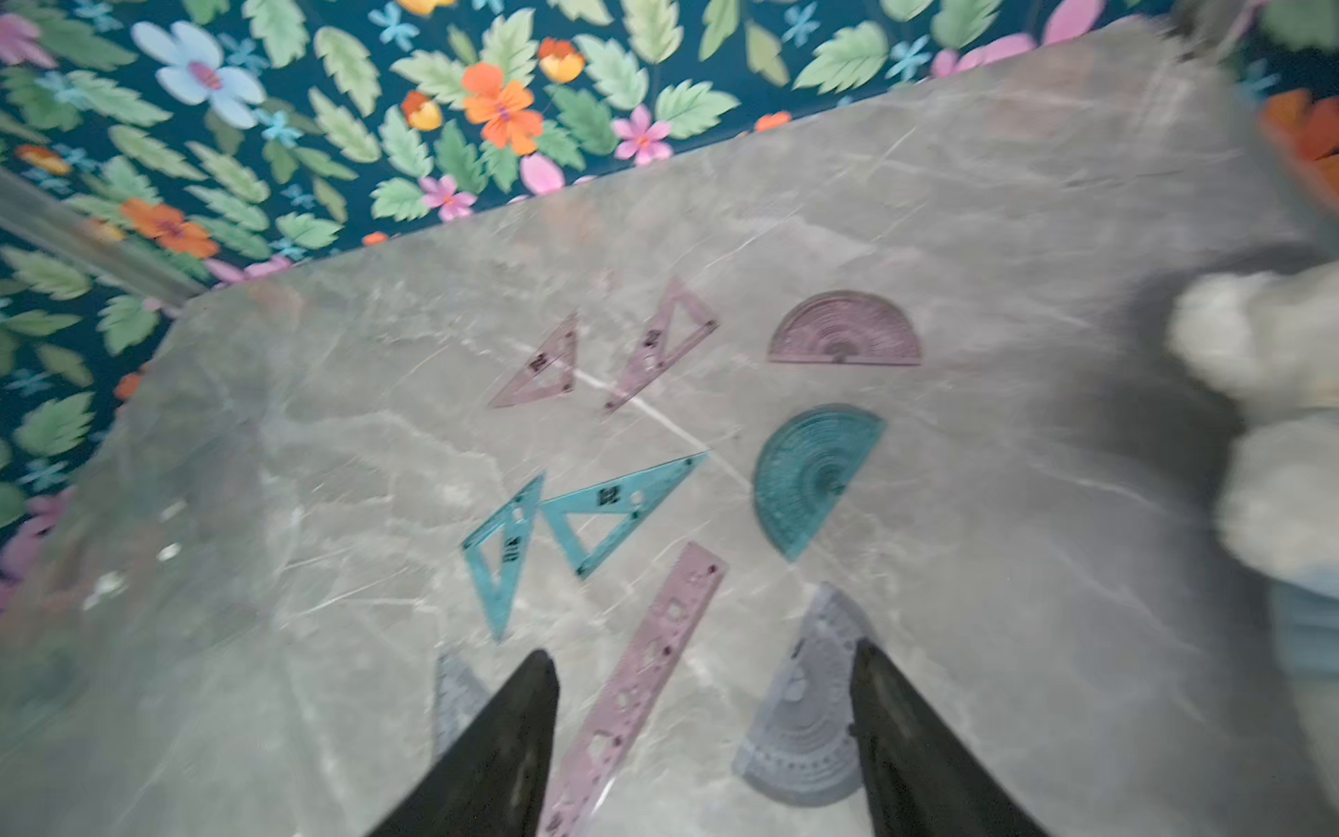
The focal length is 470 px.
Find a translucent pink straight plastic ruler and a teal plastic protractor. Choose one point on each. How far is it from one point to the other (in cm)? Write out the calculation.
Translucent pink straight plastic ruler: pixel (637, 689), depth ≈ 26.7 cm
Teal plastic protractor: pixel (811, 471), depth ≈ 29.2 cm
Gap in the image plane ≈ 15.5 cm
Depth gap = 29.2 - 26.7 = 2.5 cm
Total distance = √(gap in the image plane² + depth gap²) = √(15.5² + 2.5²) = 15.7 cm
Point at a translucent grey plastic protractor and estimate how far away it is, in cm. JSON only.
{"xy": [804, 731], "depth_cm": 23.6}
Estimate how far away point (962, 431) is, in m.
0.28
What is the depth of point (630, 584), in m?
0.30
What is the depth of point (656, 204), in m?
0.45
